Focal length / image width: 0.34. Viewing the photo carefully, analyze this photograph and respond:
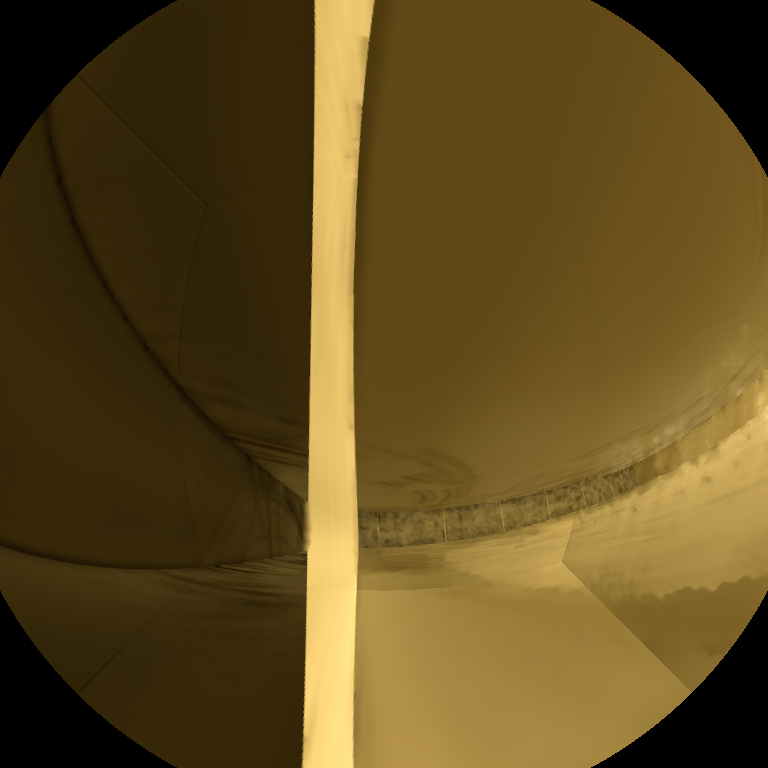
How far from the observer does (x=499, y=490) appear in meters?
0.76

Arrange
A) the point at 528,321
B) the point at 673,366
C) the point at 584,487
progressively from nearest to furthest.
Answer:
1. the point at 528,321
2. the point at 673,366
3. the point at 584,487

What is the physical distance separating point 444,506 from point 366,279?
42.73 inches

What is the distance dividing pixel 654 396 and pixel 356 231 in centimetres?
47.3

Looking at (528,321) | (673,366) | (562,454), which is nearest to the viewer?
(528,321)

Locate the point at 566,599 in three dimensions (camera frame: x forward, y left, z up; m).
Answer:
(0.078, -0.093, -0.110)

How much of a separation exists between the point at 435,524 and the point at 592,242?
3.895 ft

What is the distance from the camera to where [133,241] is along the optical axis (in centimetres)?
7.5

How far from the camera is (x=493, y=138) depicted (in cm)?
6.0

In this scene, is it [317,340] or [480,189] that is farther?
[480,189]

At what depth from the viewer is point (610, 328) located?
0.470ft

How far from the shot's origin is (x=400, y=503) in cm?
80.1

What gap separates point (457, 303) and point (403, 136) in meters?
0.09

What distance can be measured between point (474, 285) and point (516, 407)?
0.17 m

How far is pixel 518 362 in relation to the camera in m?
0.18

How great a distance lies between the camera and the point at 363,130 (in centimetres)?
6.0

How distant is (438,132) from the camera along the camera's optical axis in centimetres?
6.1

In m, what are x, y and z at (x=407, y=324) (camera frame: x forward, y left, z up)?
(0.145, -0.013, 0.033)

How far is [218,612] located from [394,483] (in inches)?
17.57

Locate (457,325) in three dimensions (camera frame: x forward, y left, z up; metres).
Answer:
(0.146, -0.043, 0.034)

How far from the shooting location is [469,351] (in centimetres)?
16.6

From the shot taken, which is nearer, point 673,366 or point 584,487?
point 673,366

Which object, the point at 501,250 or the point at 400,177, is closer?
the point at 400,177
